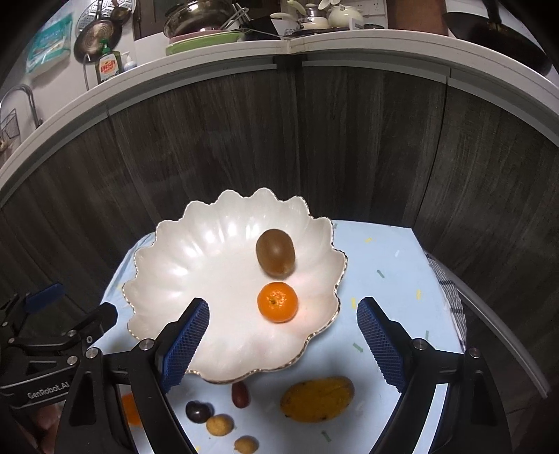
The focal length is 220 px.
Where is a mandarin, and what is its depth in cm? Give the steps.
Position in the image: (277, 302)
Opposite edges: (257, 302), (298, 302)
Apparent size = 298 - 257 = 41 px
True size: about 4.8 cm
Distance from the camera = focal length * true size / apparent size = 220 * 4.8 / 41 = 25.8 cm
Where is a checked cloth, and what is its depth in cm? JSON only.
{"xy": [450, 300], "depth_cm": 23.6}
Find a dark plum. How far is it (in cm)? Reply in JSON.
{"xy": [198, 411], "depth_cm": 16.0}
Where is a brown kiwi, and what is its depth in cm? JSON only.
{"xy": [275, 256], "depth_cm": 26.6}
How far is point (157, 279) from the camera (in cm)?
27.3
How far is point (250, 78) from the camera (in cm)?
38.9
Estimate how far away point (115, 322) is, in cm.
11.5
